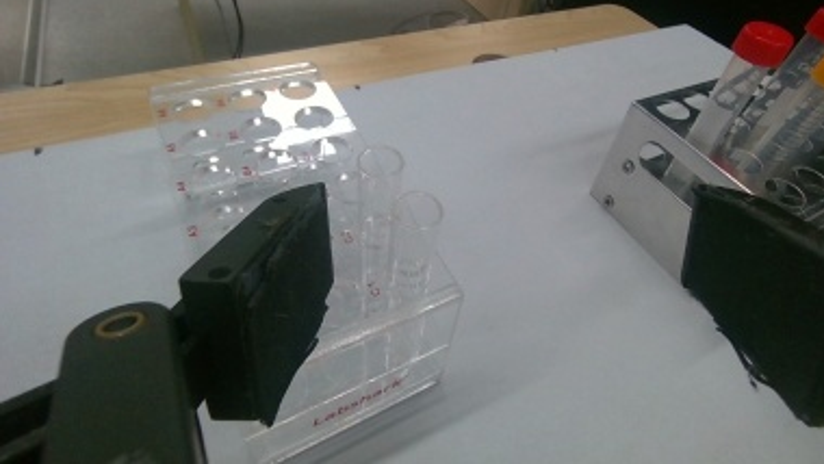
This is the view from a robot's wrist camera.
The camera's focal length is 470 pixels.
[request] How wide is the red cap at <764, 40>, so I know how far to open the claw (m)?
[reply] 0.021 metres.
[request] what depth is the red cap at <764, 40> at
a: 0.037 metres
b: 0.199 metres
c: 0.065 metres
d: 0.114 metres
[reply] b
